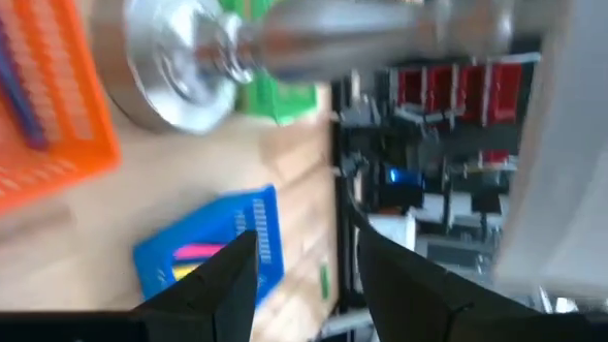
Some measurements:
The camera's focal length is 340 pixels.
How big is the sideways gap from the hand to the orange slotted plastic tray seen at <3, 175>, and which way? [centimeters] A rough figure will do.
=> Left by 16 cm.
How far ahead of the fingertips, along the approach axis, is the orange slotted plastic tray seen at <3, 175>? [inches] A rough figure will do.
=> Around 3 in.
